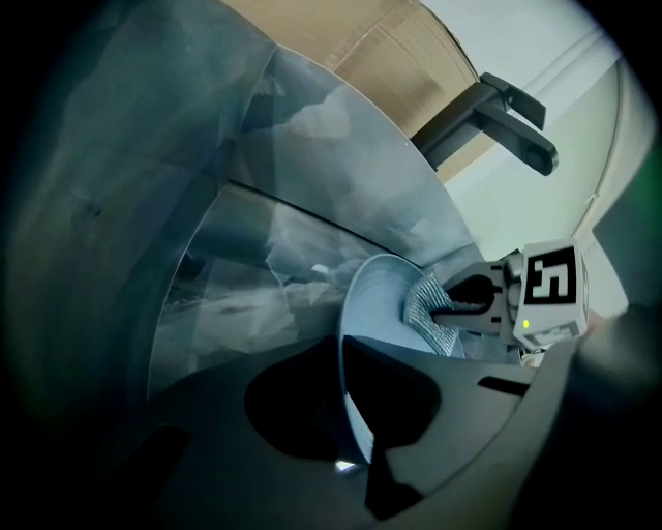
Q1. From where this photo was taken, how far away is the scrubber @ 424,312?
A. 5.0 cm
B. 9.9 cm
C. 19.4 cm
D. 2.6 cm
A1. C

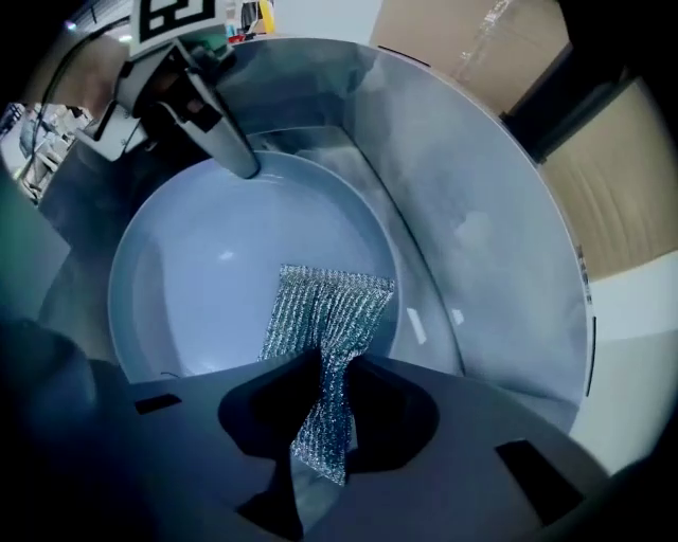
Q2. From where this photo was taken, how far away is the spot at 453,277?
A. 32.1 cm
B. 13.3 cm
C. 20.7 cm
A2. B

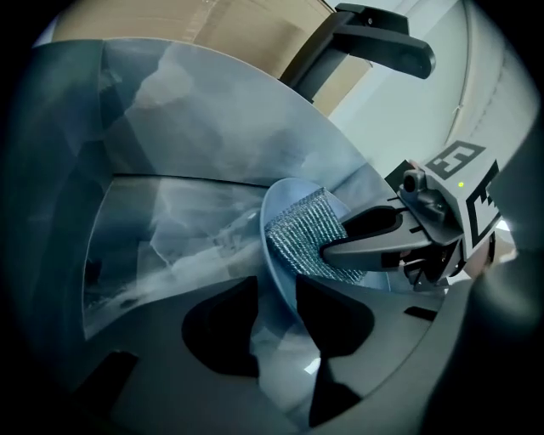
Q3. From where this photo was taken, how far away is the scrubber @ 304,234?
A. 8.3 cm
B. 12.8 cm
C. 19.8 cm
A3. B

